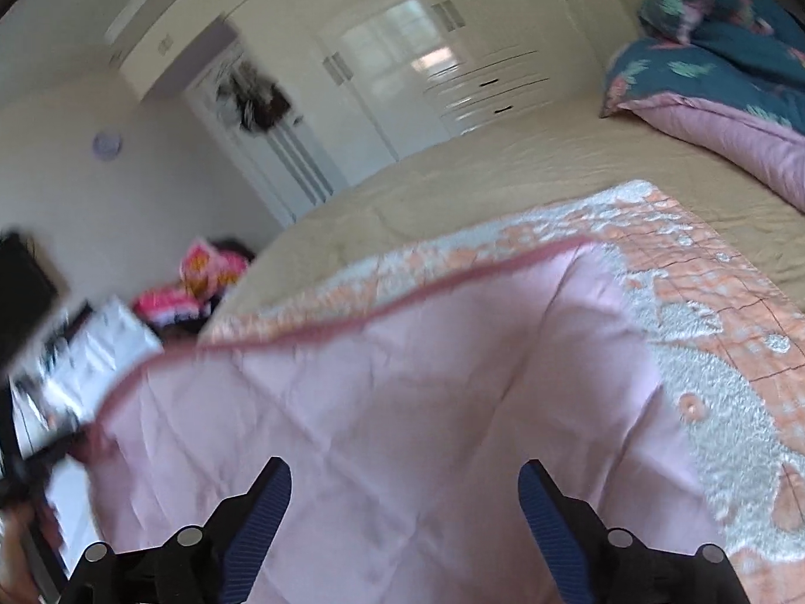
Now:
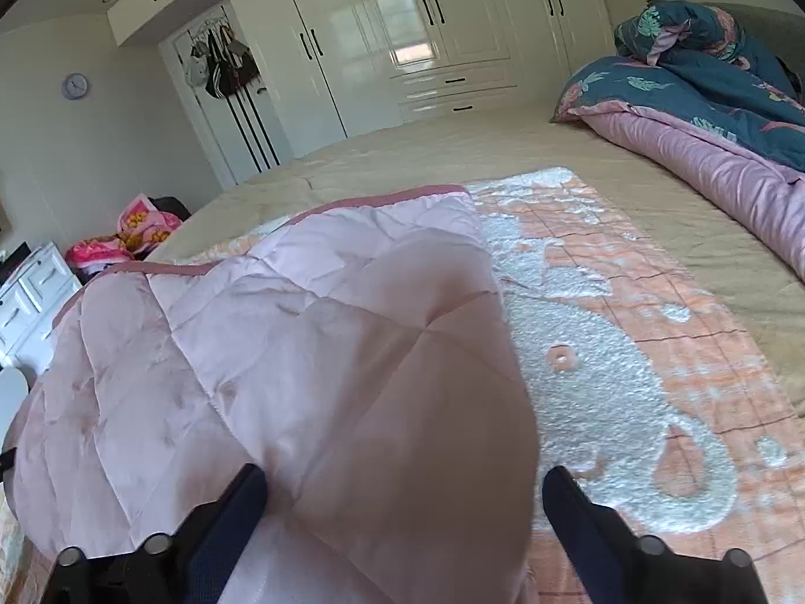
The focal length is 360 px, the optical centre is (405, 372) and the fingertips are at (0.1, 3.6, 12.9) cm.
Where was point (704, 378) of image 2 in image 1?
out of view
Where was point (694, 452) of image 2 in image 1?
[801, 487]
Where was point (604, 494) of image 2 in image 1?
[736, 537]
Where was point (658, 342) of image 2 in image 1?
[768, 379]
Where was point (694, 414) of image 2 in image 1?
[800, 450]
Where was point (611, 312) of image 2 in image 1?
[725, 351]
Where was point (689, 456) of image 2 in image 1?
[797, 491]
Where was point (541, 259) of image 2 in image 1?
[653, 296]
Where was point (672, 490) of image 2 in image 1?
[786, 526]
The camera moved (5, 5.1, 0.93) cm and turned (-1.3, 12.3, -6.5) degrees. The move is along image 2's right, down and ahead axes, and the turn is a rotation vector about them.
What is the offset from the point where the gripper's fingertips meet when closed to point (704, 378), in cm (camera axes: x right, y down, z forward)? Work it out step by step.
In image 1: out of view, so can't triangulate
Depth ≈ 17.6 cm
Right of the camera ≈ 19.7 cm
Down from the camera ≈ 0.4 cm
From the fingertips = (right, down, depth) - fingertips = (19.7, 0.4, 17.6) - (0.1, 3.6, 12.9) = (19.6, -3.2, 4.7) cm
Would the fingertips close on that exact spot? no
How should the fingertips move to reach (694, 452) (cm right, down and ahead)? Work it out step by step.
In image 1: (801, 487)
Lens distortion: too large to triangulate
Depth ≈ 14.7 cm
Right of the camera ≈ 16.0 cm
Down from the camera ≈ 4.5 cm
From the fingertips = (right, down, depth) - fingertips = (16.0, 4.5, 14.7) - (0.1, 3.6, 12.9) = (15.9, 0.9, 1.8) cm
Would the fingertips close on that exact spot? no
